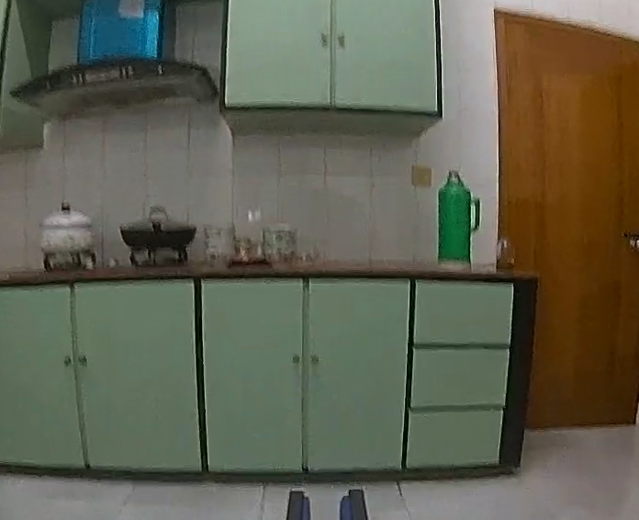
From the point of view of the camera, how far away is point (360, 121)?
2.152 m

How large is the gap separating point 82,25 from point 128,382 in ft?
4.820

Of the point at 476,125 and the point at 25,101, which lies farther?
the point at 476,125

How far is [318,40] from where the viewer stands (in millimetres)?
1946

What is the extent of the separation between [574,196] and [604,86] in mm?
608

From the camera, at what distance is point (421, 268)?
1929 millimetres

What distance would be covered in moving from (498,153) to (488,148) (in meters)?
0.049

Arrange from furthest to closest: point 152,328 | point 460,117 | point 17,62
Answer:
point 460,117 > point 17,62 > point 152,328

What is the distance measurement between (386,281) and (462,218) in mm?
363

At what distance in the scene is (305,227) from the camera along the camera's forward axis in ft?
7.937

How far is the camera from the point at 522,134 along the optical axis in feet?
8.027

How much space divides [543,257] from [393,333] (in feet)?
3.319

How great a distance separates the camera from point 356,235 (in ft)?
7.980

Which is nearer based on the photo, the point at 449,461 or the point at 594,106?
the point at 449,461

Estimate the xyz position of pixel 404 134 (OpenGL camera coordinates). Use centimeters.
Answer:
(35.9, 54.5, -236.4)

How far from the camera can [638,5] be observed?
2.447 meters

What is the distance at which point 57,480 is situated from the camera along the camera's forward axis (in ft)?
6.056

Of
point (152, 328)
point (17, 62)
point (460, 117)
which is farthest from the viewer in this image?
point (460, 117)

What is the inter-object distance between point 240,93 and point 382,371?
43.50 inches

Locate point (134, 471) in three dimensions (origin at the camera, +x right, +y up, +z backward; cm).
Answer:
(-69.7, -76.8, -190.5)

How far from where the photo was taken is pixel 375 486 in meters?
1.898

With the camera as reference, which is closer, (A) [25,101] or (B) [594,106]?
(A) [25,101]

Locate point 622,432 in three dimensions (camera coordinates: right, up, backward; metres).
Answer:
(1.508, -0.797, -2.400)
